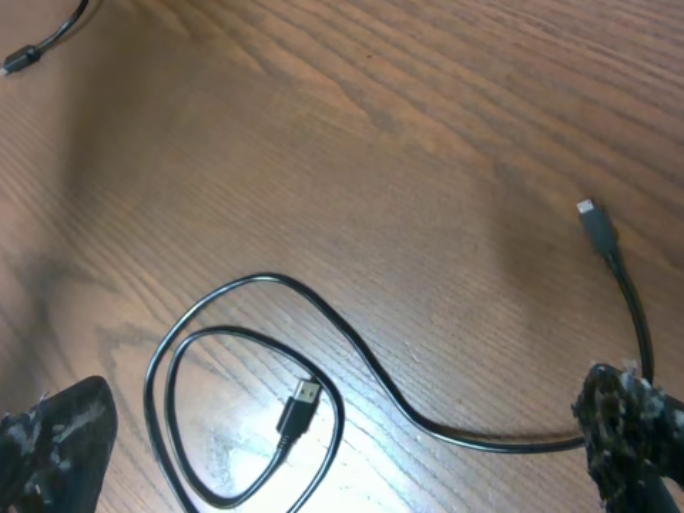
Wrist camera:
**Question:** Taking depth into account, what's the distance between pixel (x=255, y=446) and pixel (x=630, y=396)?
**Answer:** Roughly 23.6 cm.

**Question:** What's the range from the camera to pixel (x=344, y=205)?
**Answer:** Roughly 28.1 cm from the viewpoint.

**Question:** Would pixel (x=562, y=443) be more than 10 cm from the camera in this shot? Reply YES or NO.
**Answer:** YES.

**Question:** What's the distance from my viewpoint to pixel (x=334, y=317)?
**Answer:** Looks like 27.0 cm.

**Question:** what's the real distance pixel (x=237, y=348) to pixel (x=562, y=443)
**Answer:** Approximately 18.7 cm.

